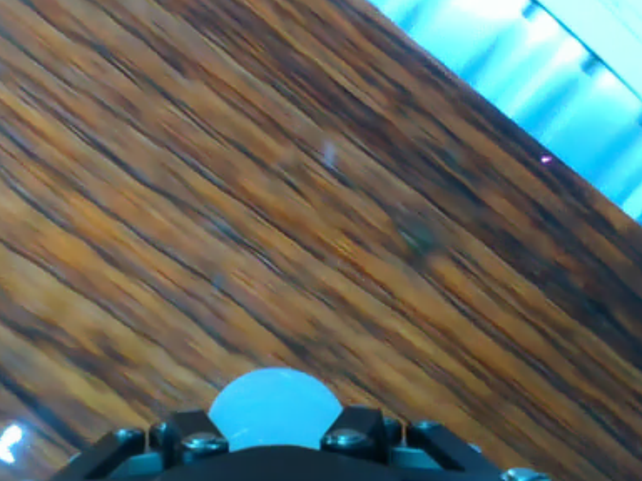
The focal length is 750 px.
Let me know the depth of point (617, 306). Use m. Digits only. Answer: 0.411
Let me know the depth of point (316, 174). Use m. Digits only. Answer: 0.398
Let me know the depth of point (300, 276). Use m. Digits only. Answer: 0.401
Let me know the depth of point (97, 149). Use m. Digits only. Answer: 0.391
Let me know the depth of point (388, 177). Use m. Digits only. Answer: 0.400
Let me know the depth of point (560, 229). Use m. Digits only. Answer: 0.407
